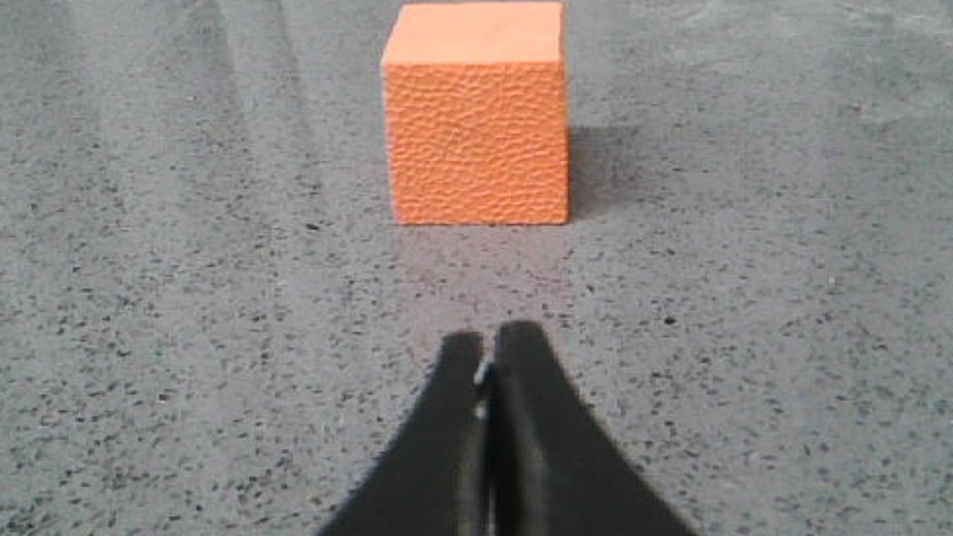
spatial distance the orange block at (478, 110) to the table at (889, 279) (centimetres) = 13.6
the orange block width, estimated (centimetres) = 5.9
